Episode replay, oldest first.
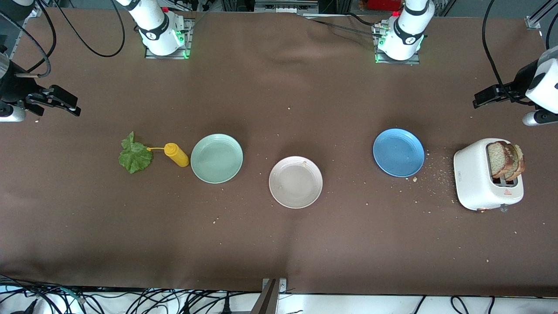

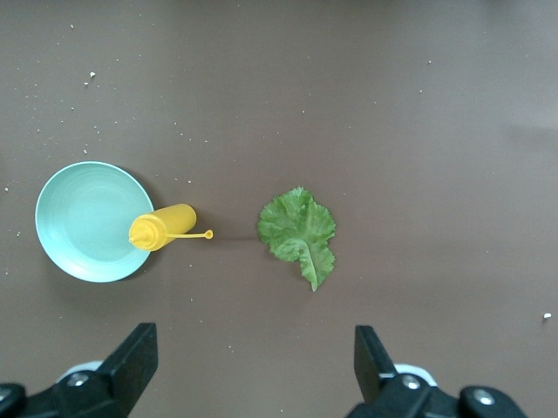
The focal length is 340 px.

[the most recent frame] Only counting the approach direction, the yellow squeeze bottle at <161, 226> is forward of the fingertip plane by 25 cm.
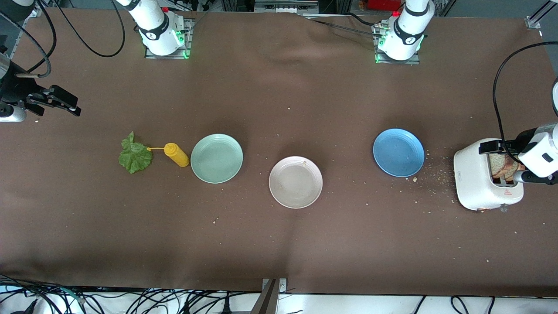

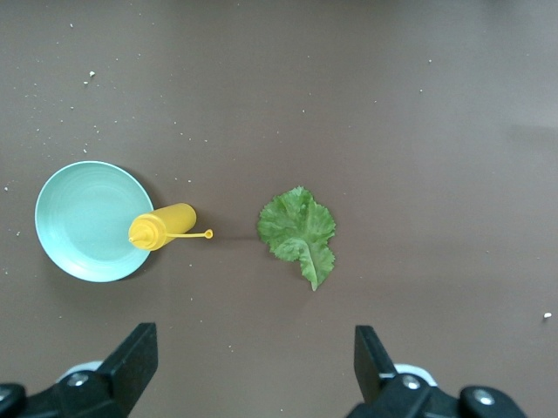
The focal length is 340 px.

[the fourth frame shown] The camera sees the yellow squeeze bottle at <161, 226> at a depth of 42 cm.
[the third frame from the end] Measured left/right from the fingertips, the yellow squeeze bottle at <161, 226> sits 13 cm to the left.
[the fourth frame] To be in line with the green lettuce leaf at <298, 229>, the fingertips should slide 4 cm to the right.
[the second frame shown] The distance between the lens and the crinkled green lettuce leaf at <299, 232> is 55 cm.
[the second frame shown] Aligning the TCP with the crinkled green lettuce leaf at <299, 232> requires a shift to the right.
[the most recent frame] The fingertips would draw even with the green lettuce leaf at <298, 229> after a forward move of 38 cm.
